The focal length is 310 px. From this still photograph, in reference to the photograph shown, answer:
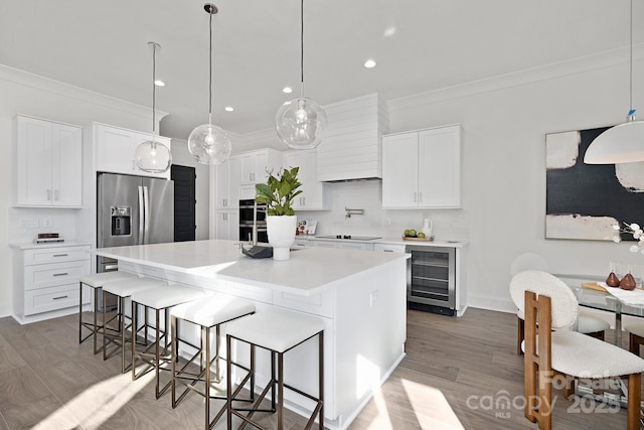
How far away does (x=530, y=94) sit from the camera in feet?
12.2

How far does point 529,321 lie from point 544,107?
9.88 ft

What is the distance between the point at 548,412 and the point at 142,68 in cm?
472

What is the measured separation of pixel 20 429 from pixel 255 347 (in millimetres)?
1367

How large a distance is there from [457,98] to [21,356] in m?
5.47

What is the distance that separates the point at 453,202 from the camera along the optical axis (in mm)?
3990

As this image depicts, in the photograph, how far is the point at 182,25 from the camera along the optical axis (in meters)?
2.79

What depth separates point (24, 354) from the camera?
2715 millimetres

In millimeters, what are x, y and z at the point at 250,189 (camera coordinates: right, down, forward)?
(-1340, -469, 5770)

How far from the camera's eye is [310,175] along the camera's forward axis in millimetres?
5238

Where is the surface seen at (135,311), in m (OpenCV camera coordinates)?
(-1.31, 0.68, 2.18)

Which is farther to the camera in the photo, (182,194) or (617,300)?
(182,194)

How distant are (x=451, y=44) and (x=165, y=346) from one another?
3785mm

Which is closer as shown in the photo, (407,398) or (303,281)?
(303,281)

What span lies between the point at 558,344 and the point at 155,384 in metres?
2.67

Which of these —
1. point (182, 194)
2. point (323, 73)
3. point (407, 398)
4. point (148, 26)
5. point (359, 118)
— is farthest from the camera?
point (182, 194)

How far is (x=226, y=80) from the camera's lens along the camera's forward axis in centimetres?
389

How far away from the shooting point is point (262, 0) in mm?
2465

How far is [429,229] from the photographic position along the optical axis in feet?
13.9

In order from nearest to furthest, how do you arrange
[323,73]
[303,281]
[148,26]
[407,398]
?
[303,281] < [407,398] < [148,26] < [323,73]

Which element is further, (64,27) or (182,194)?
(182,194)

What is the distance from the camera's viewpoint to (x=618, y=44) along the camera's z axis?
3.11m

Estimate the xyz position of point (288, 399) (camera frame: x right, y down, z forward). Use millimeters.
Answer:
(-215, 1175, 1977)
